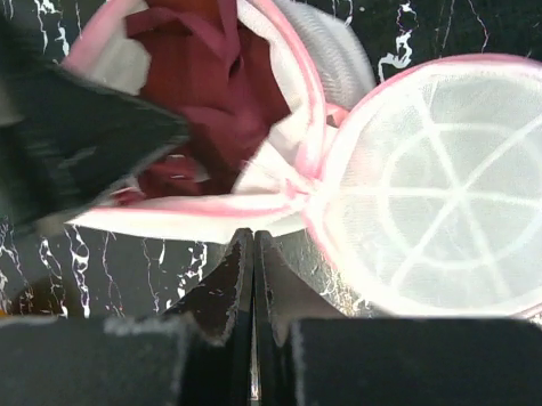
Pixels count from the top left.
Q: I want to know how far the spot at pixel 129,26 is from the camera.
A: About 25.7 cm from the camera.
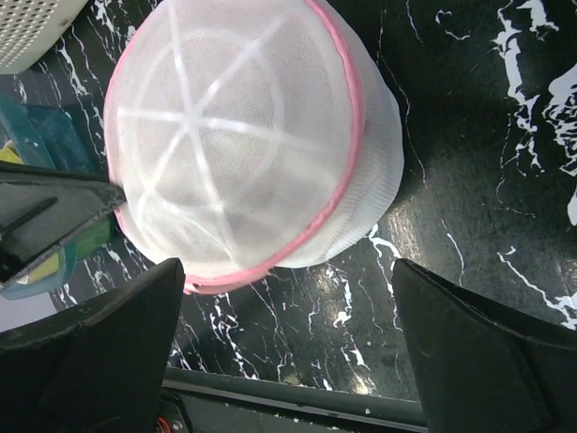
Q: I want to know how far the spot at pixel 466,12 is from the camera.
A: About 20.0 cm from the camera.
